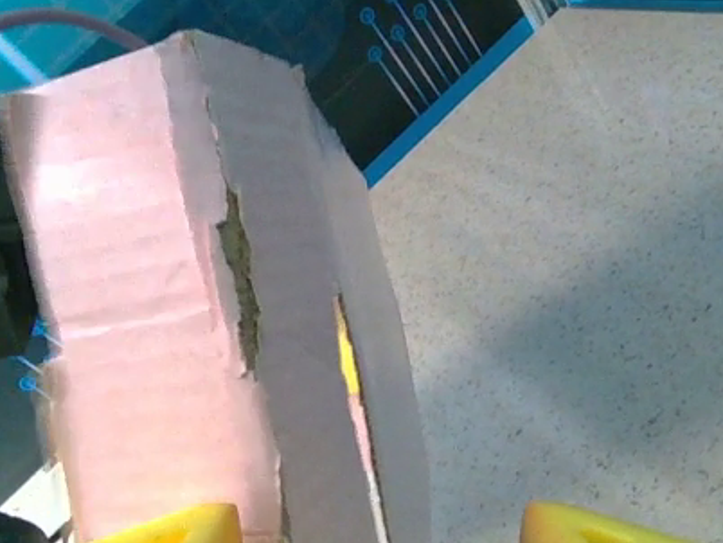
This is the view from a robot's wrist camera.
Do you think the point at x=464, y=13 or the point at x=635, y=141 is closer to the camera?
the point at x=635, y=141
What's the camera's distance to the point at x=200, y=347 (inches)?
4.0 inches
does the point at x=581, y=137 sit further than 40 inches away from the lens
no
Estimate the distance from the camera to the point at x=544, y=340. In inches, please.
19.5 inches
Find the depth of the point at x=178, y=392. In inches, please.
4.1 inches
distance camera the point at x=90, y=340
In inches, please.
4.3 inches
